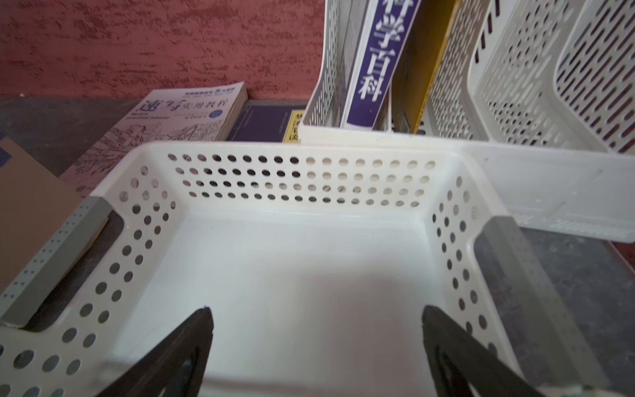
deeper object, point 236,79 vs point 171,181 = Point 236,79.
distance from camera to point 553,341 = 10.2cm.
shallower of point 195,167 and point 173,104 = Point 195,167.
